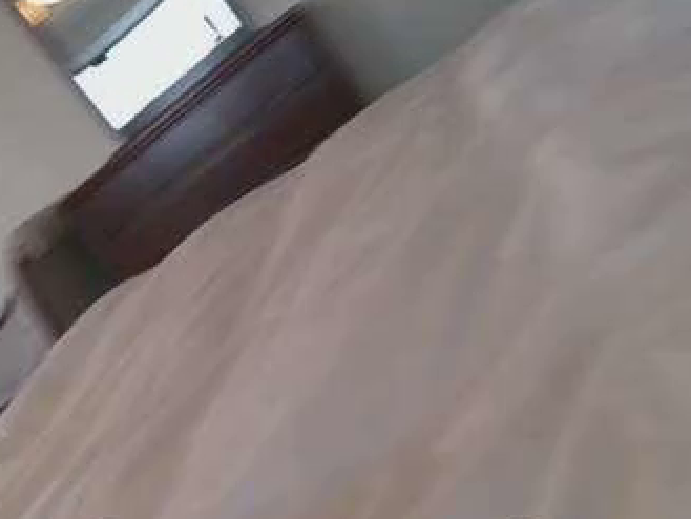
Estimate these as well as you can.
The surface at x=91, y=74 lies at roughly 3315 millimeters from the camera.
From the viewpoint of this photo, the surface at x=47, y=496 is 661 millimeters away.
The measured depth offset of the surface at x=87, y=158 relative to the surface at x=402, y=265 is 2865 millimeters.
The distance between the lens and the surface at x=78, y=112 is 3376 millimeters.
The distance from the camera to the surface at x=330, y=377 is 483 millimeters.
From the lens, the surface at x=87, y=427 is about 779 millimeters away.
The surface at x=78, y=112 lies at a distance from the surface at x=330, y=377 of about 3162 millimeters.
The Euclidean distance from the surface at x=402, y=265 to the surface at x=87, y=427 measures 394 millimeters.
